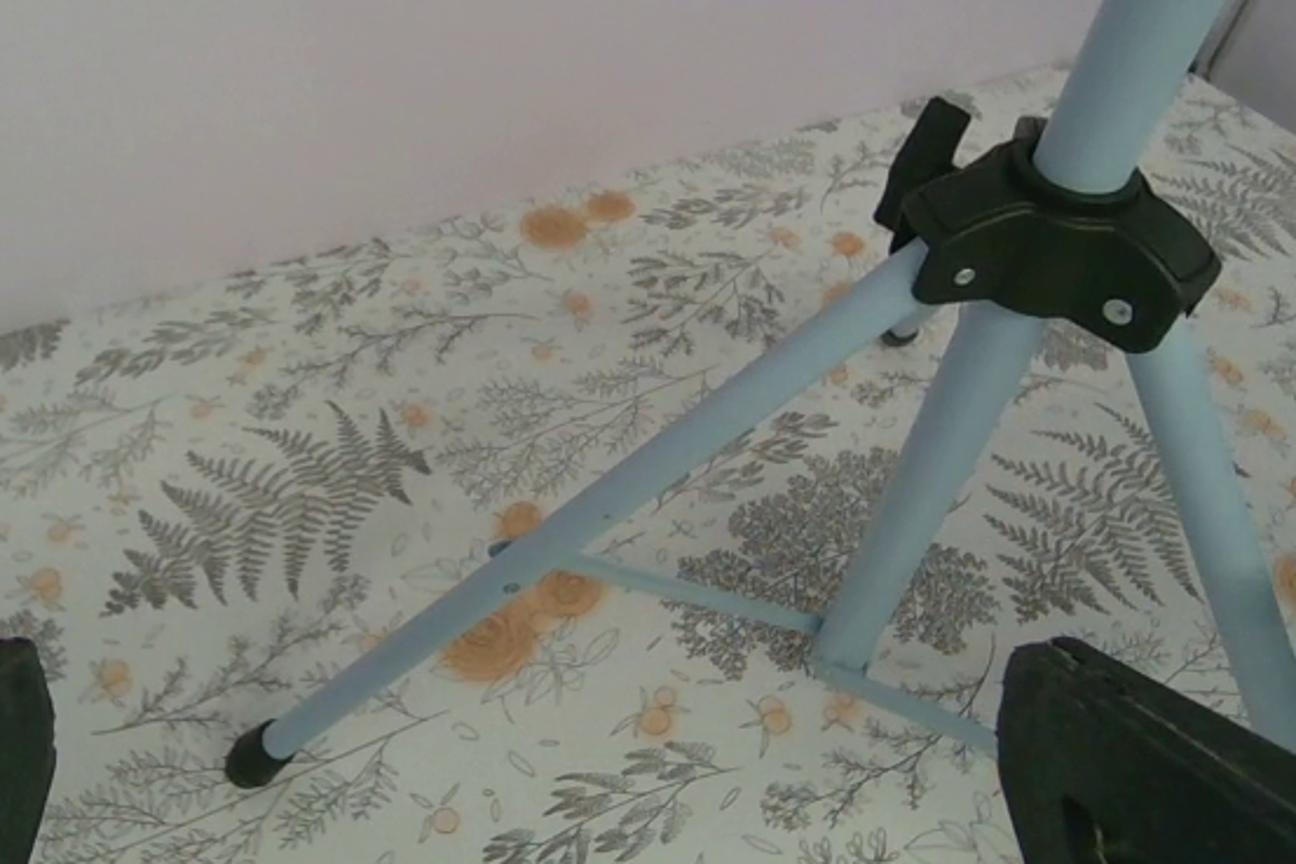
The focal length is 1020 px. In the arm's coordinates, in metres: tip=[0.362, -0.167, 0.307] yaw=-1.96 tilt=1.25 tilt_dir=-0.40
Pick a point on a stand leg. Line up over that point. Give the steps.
Stand leg: pixel (1170, 371)
Spot straight below the gripper: below the picture
Gap right in the picture: about 0.140 m
Gap up in the picture: about 0.105 m
Picture right, in the arm's axes = (cos(yaw), sin(yaw)) = (cos(-1.96), sin(-1.96)) = (-0.379, -0.925)
Picture up, in the arm's axes = (-sin(yaw), cos(yaw)) = (0.925, -0.379)
Move = gap right * picture right + gap up * picture up = 0.140 * (-0.379, -0.925) + 0.105 * (0.925, -0.379) = (0.044, -0.169) m
Target = tip + move = (0.362, -0.167) + (0.044, -0.169) = (0.406, -0.336) m
Length of the move = sqrt(0.044^2 + (-0.169)^2) = 0.175 m
Lined up before moving (within 0.02 m)? 0.175 >= 0.02, so no
